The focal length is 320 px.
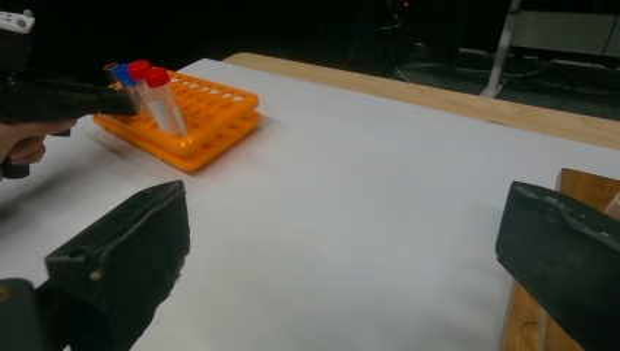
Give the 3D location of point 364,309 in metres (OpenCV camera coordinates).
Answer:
(0.039, 0.095, 0.224)

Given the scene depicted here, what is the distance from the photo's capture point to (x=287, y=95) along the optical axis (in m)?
0.484

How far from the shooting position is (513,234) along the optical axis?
0.256 feet

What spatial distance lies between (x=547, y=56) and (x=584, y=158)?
1857 millimetres

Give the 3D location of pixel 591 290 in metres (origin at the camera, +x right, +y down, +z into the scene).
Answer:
(0.055, 0.022, 0.061)

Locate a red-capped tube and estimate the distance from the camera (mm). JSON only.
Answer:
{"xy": [160, 91], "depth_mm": 297}

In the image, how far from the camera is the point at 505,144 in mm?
343

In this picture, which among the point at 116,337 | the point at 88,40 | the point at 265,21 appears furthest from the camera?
the point at 265,21

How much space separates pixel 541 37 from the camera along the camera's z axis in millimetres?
1361

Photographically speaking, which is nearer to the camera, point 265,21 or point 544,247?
point 544,247

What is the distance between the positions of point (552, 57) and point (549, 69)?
8.1cm

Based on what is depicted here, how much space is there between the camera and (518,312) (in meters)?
0.197

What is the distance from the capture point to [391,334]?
0.688 feet

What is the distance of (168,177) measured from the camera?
36.3 cm

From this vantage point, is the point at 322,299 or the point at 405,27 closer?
the point at 322,299

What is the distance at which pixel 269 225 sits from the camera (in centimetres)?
29.3

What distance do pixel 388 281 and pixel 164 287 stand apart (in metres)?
0.196

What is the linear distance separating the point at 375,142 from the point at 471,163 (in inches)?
4.10
